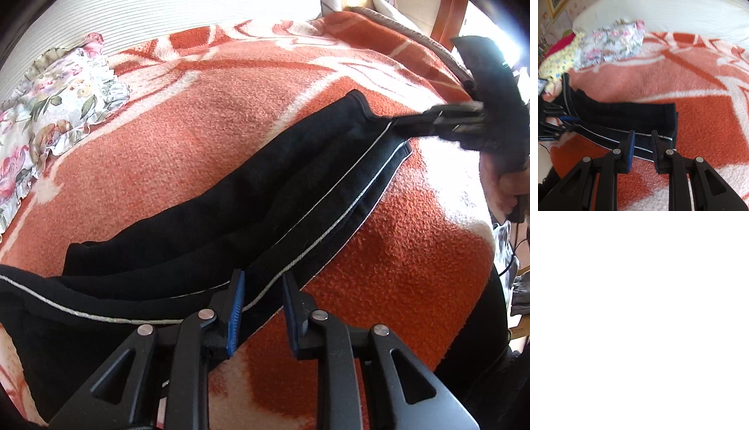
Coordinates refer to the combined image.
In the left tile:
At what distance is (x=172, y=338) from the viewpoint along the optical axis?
0.066m

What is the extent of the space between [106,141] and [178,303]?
23.6 centimetres

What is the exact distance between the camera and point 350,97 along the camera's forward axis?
7.20 inches

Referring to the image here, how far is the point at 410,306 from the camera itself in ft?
0.413

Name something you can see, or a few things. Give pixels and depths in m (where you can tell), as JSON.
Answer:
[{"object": "floral pillow", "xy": [56, 99]}, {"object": "black pants", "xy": [232, 211], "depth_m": 0.159}, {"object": "orange-and-white blanket", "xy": [185, 138], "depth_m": 0.207}]

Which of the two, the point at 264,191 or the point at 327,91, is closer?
the point at 264,191

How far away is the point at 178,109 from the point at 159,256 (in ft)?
0.681

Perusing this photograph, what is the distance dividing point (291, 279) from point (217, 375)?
10.0 cm

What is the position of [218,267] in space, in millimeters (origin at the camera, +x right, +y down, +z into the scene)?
(-30, 29, 135)

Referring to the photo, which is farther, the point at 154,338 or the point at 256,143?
the point at 256,143

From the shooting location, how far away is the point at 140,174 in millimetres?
182

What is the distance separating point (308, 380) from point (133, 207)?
212mm

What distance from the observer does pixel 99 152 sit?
18.8cm

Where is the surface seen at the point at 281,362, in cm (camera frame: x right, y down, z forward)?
(1.4, 10.5, 12.7)

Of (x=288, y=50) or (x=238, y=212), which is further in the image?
(x=288, y=50)

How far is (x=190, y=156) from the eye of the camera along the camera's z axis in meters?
0.198

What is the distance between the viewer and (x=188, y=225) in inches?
5.78

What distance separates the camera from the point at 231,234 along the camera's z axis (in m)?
0.149
